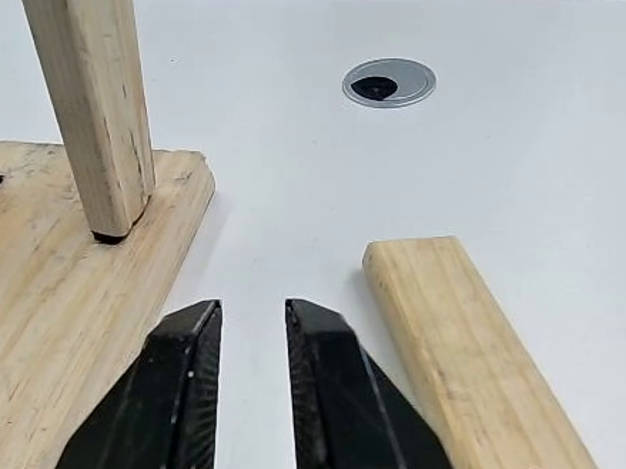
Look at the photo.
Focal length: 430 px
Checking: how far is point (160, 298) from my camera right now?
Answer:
It's about 18.3 cm away.
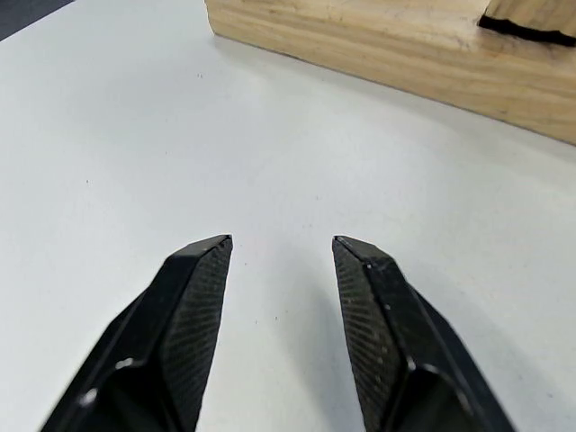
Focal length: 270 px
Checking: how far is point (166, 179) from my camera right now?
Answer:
It's about 16.5 cm away.
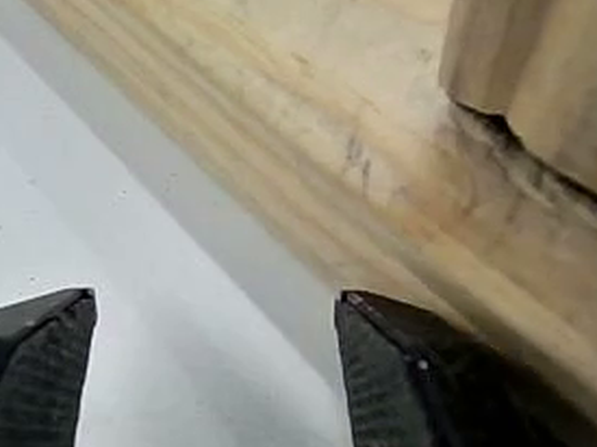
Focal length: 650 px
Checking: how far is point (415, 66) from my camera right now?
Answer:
It's about 9.5 cm away.
